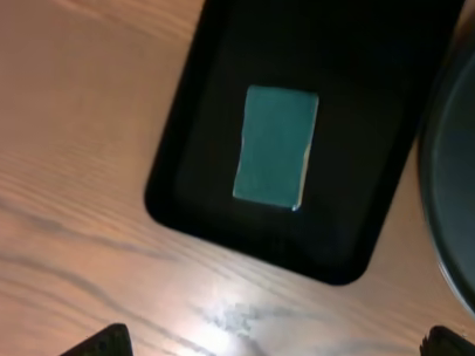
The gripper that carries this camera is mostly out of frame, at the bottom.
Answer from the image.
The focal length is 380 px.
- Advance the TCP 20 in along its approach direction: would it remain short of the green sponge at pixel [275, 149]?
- no
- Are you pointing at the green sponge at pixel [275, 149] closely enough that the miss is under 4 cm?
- yes
